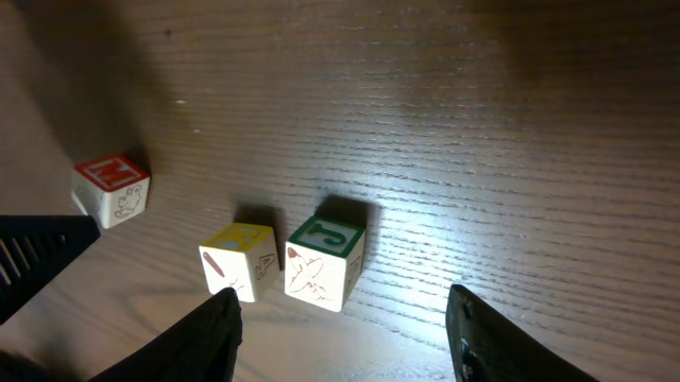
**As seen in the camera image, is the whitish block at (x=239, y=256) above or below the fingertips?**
above

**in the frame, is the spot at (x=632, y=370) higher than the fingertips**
no

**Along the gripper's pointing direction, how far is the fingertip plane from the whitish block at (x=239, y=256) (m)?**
about 0.069 meters

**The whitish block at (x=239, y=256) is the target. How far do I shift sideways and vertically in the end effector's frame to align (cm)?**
left 4.8 centimeters / down 3.0 centimeters

